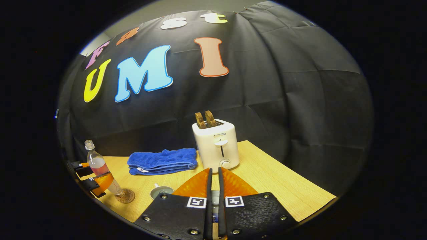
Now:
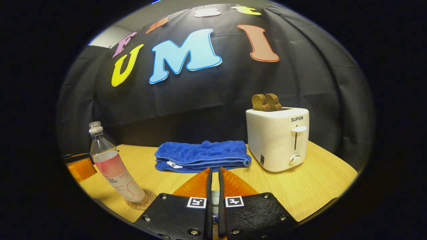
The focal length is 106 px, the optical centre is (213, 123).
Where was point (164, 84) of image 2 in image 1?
[127, 103]
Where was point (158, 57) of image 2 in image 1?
[122, 75]
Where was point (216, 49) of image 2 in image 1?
[169, 68]
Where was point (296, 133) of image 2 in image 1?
[220, 145]
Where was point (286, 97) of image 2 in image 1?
[231, 108]
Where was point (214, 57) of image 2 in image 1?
[167, 78]
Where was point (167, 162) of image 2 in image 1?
[137, 168]
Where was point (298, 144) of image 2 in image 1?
[225, 152]
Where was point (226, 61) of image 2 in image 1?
[177, 80]
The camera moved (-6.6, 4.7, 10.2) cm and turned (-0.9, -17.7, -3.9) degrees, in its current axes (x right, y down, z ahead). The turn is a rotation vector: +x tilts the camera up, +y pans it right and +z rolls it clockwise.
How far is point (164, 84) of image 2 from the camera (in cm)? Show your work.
In image 1: (127, 103)
Lens distortion: too large to triangulate
Depth by eye ≈ 40.4 cm
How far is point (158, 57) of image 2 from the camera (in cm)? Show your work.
In image 1: (122, 75)
Lens distortion: too large to triangulate
Depth by eye ≈ 38.0 cm
